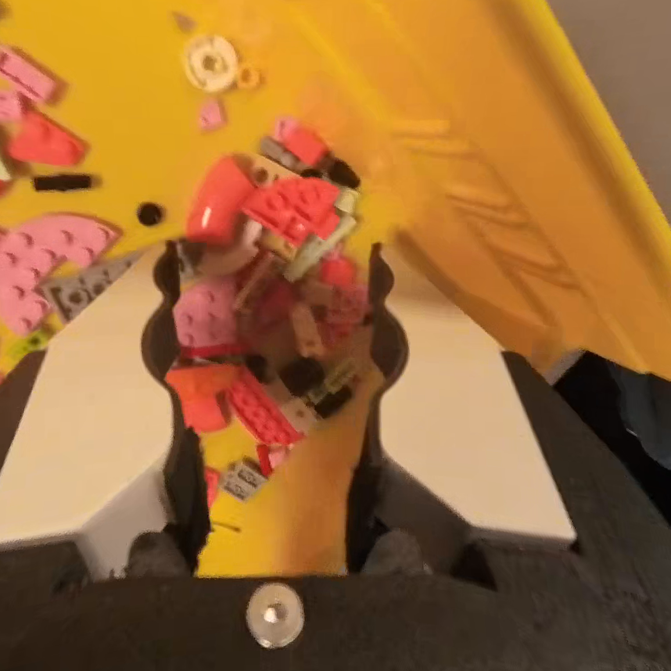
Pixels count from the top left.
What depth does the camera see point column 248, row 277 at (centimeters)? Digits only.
16.6
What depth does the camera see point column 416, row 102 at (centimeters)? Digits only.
9.7
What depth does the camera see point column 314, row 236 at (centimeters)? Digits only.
16.8
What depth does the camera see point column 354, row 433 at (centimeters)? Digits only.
20.7
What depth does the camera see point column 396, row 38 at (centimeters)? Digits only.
8.2
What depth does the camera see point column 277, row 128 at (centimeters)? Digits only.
14.8
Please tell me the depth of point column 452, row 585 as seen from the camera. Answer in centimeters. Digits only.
5.7
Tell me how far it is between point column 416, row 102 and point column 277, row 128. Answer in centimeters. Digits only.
6.5
